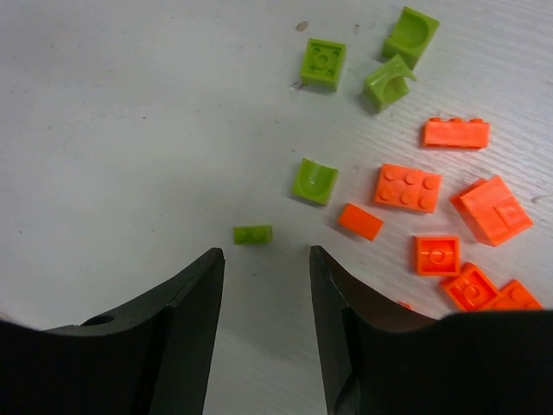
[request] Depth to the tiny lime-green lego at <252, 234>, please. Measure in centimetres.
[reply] 15.3 centimetres
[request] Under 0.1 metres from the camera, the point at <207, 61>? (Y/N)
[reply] N
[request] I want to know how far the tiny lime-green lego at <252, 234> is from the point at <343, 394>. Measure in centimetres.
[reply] 8.5 centimetres
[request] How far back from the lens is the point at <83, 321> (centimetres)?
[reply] 18.0 centimetres
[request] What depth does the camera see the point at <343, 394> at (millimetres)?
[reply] 79 millimetres
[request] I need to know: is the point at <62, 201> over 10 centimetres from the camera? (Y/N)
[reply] Y
